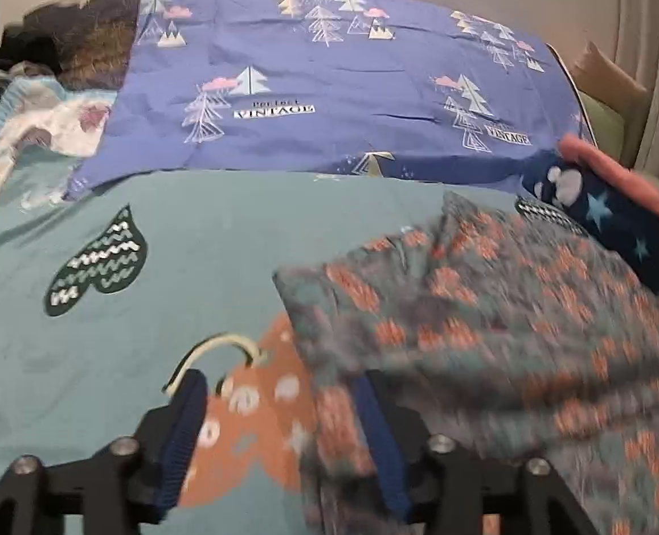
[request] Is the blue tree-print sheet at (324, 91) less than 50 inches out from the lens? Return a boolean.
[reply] True
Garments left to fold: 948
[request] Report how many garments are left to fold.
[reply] There are 948 garments left to fold.
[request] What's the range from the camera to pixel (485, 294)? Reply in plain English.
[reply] It's roughly 9.8 inches from the lens.
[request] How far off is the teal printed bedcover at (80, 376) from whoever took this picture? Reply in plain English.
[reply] Maybe 9.1 inches.
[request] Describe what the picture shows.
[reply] A two-jawed gripper is held over a bed with a printed cover, a tree-patterned sheet and a crumpled piece of floral fabric.
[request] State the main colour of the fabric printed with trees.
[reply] Blue-purple
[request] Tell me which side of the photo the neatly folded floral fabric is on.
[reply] The floral fabric is on the right side, but it is crumpled rather than neatly folded.
